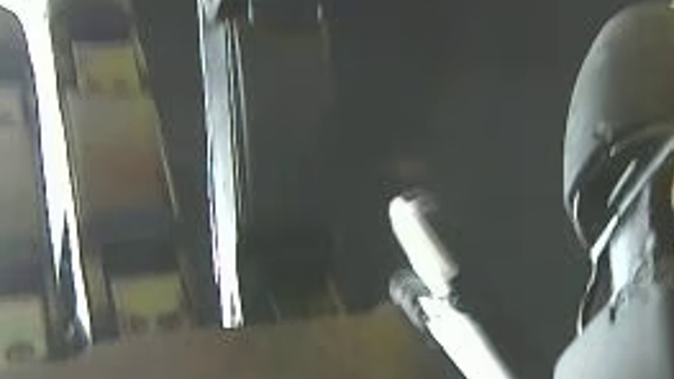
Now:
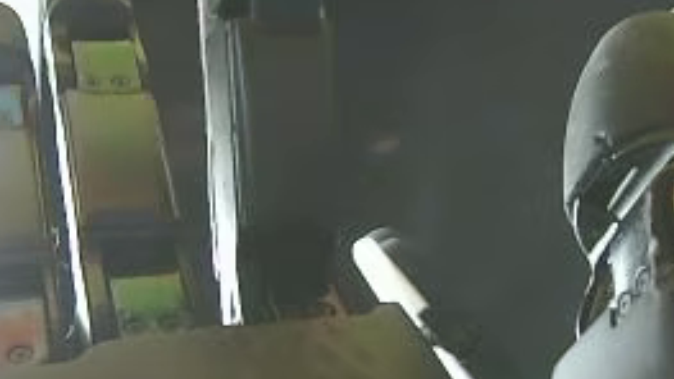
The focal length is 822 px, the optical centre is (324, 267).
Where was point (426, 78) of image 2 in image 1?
[460, 84]
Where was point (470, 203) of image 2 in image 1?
[489, 212]
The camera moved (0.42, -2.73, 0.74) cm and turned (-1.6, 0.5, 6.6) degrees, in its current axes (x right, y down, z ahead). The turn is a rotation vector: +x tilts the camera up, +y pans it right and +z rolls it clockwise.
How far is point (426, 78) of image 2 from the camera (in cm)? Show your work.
In image 1: (460, 84)
Lens distortion: small
Corrected for the turn = (460, 84) rotated by (1.6, -0.5, -6.6) degrees = (430, 46)
Parallax in y = 46 − 78 = -32 px
Pixels from centre = 46 − 267 = -221 px
Depth = (focal length × move down − pixels from centre × move ahead) / parallax = (822 × (-2.73) − (-221) × 0.74) / (-32) = (-2244.06 − (-163.54)) / (-32) = -2080.52 / (-32) = 65.0 cm
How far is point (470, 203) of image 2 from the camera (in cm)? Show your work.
In image 1: (489, 212)
Lens distortion: small
Corrected for the turn = (489, 212) rotated by (1.6, -0.5, -6.6) degrees = (473, 171)
Parallax in y = 171 − 203 = -32 px
Pixels from centre = 171 − 267 = -96 px
Depth = (focal length × move down − pixels from centre × move ahead) / parallax = (822 × (-2.73) − (-96) × 0.74) / (-32) = (-2244.06 − (-71.04)) / (-32) = -2173.02 / (-32) = 67.9 cm
